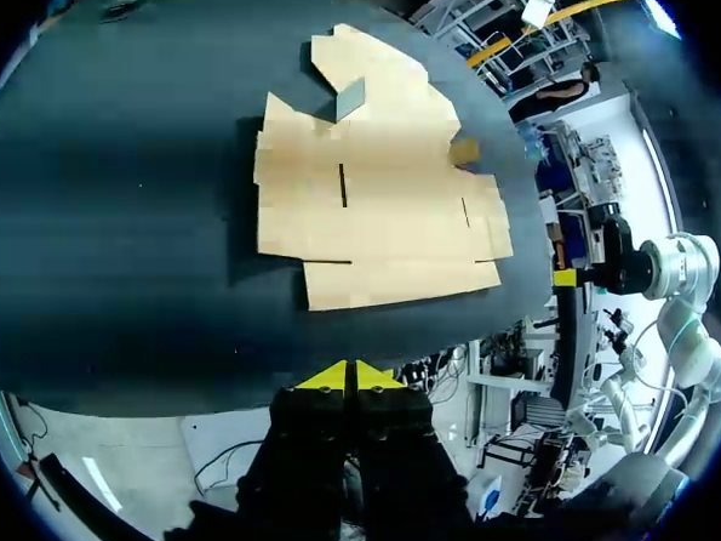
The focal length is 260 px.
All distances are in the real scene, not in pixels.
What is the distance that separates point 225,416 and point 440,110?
962 millimetres

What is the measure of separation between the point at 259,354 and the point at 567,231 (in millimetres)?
4476

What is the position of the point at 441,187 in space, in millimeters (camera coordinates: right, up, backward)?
(102, 104, -298)

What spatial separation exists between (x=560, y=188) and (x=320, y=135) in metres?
4.49

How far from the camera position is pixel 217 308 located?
0.486 ft

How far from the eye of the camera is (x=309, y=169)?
0.20 meters

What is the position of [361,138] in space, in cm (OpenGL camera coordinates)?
(0.2, 13.3, -23.5)

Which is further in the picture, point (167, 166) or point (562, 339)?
point (562, 339)

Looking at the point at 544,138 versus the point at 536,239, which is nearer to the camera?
the point at 536,239

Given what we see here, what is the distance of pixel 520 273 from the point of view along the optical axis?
0.42 m

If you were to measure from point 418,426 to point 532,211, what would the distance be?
25.87 inches

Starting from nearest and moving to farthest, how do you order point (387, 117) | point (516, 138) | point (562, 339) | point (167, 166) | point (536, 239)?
1. point (167, 166)
2. point (387, 117)
3. point (536, 239)
4. point (516, 138)
5. point (562, 339)

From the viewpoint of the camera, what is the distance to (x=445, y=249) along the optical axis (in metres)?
0.28

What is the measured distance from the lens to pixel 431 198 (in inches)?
11.15

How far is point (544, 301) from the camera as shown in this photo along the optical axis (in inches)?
20.41

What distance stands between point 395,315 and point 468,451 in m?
2.06

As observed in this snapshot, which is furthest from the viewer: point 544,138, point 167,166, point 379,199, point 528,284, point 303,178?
point 544,138

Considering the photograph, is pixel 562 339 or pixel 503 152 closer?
pixel 503 152

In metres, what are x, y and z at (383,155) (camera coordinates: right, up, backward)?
(0.025, 0.120, -0.249)

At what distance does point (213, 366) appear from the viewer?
0.14 meters

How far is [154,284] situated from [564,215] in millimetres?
4568

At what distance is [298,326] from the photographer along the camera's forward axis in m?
0.18

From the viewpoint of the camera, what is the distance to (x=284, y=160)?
0.603 ft
